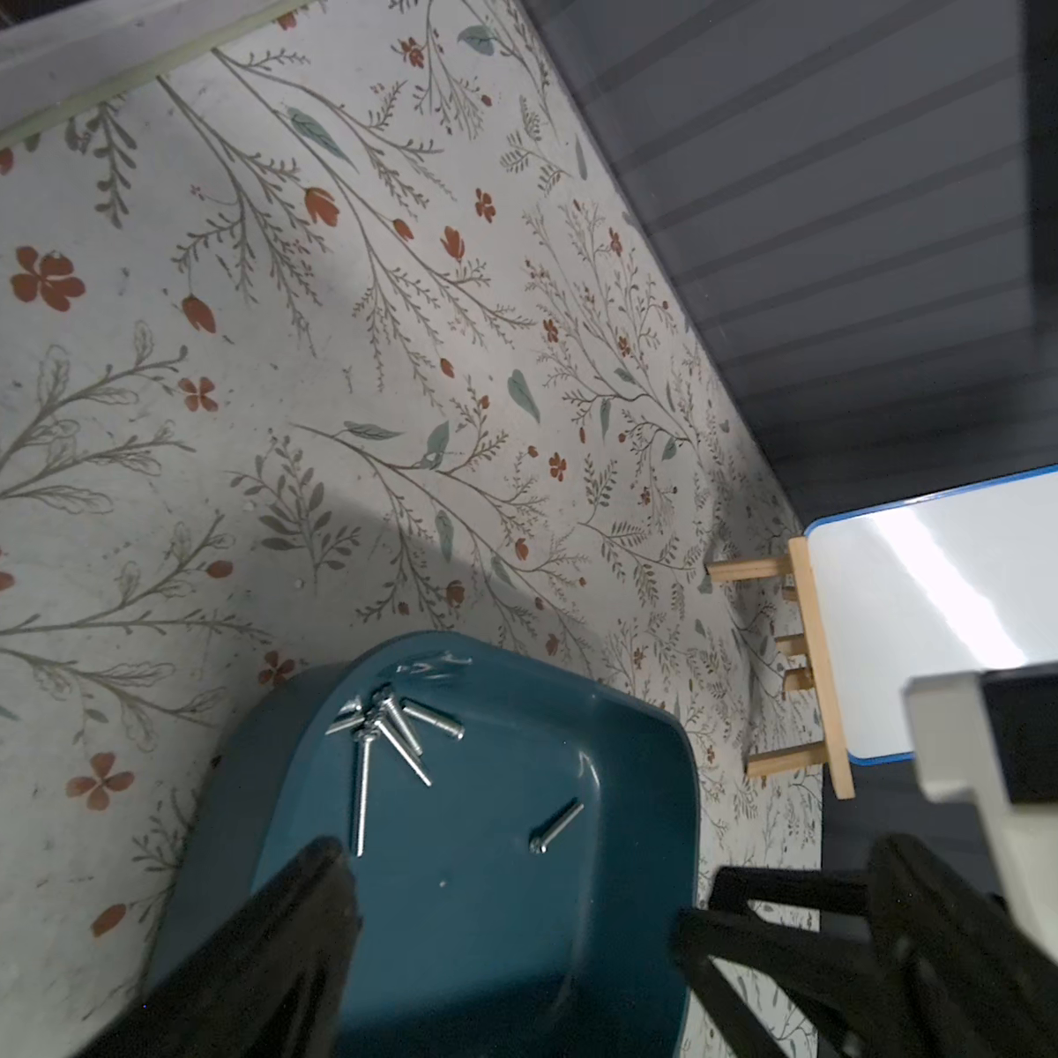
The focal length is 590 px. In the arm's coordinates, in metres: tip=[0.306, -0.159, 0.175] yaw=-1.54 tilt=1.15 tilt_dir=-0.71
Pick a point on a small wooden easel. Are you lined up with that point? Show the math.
Small wooden easel: at (815, 677)
Spot straight below the gripper: (274, 809)
Offset right in the image ~ 0.423 m
Offset up in the image ~ 0.043 m
Image right, in the arm's axes = (cos(yaw), sin(yaw)) = (cos(-1.54), sin(-1.54)) = (0.031, -1.000)
Image up, in the arm's axes = (-sin(yaw), cos(yaw)) = (1.000, 0.031)
Move = offset right * image right + offset up * image up = 0.423 * (0.031, -1.000) + 0.043 * (1.000, 0.031) = (0.056, -0.422) m
Target = tip + move = (0.306, -0.159) + (0.056, -0.422) = (0.362, -0.581) m
Length of the move = sqrt(0.056**2 + (-0.422)**2) = 0.426 m
Lined up (within 0.02 m)? 0.426 >= 0.02, so no
